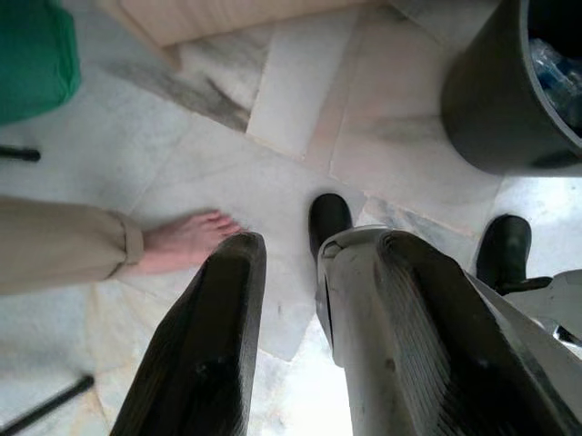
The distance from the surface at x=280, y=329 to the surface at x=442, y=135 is 0.42m.
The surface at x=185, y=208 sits 0.64m from the camera.
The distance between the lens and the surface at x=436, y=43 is 0.61m.
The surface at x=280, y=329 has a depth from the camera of 0.63m.
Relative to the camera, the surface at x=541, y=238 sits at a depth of 0.61m.
